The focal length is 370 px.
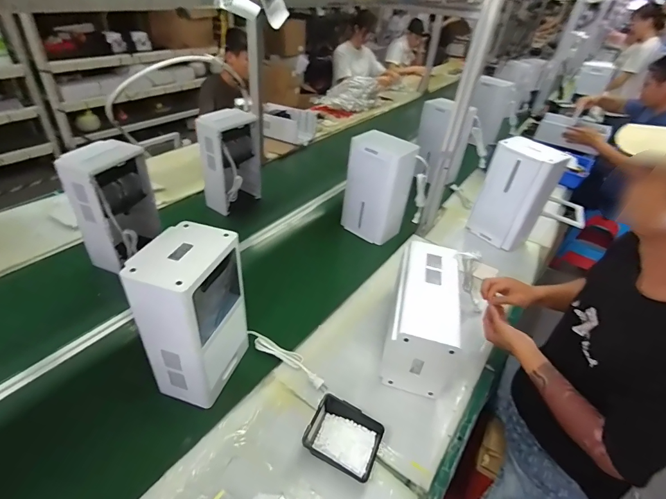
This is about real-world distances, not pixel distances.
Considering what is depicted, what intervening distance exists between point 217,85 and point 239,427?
1.987 meters

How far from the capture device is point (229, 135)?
1.282 metres

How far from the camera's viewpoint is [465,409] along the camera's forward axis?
0.864 m

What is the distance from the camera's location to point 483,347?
38.98 inches

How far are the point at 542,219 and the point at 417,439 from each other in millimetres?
1227

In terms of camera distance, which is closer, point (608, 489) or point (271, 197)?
point (608, 489)

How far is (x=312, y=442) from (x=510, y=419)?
58.3 centimetres

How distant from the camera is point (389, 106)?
2646mm

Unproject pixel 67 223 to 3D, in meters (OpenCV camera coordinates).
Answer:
(-0.909, -0.089, 1.210)

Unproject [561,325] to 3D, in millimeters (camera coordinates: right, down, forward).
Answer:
(556, 186, 918)

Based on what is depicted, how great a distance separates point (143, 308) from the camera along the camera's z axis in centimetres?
65.6

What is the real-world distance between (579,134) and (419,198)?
57.02 inches

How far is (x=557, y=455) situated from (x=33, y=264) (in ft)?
5.297

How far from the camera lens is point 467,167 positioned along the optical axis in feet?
5.769

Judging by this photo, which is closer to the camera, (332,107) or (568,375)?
(568,375)

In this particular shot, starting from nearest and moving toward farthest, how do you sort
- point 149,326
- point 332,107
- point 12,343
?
point 149,326 < point 12,343 < point 332,107

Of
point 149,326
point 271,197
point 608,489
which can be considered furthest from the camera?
point 271,197

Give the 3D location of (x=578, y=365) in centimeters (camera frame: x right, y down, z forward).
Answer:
(53.3, 25.3, 81.9)

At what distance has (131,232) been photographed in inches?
42.28

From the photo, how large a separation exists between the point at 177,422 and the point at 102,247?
0.578 meters

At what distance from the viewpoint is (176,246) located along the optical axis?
2.279 feet

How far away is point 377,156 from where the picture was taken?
120.1cm

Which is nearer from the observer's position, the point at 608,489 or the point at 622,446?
the point at 622,446
